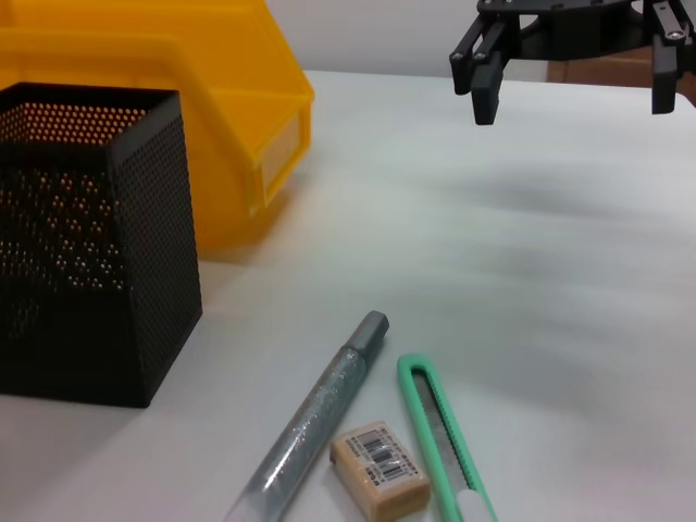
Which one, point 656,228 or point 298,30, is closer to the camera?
point 656,228

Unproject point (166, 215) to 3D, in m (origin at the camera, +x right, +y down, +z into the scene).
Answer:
(-0.070, -0.019, 0.266)

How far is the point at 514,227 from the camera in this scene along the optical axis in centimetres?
40.8

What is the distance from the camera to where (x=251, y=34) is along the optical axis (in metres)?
0.432

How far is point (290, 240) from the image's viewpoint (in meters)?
0.392

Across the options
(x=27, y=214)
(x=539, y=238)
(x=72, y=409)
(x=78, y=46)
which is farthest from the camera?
(x=539, y=238)

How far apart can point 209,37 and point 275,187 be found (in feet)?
0.418

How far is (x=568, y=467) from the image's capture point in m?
0.240

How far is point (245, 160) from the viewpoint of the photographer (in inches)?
13.30

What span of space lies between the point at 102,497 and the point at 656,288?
0.281 m

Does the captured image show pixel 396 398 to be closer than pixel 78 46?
Yes

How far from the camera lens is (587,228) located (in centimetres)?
40.8

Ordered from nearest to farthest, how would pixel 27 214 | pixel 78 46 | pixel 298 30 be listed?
pixel 27 214 → pixel 78 46 → pixel 298 30

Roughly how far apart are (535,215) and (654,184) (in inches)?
4.31

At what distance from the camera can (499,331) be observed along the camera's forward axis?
1.027ft

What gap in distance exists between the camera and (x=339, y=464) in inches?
9.03

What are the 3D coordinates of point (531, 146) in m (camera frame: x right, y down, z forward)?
(0.154, -0.095, 0.537)

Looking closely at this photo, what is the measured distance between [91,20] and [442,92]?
1.168 feet

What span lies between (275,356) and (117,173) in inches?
4.42

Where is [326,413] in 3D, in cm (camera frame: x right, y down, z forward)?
(-0.5, 5.6, 24.7)

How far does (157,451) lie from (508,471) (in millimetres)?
127

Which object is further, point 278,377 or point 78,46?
point 78,46

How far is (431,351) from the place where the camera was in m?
0.298
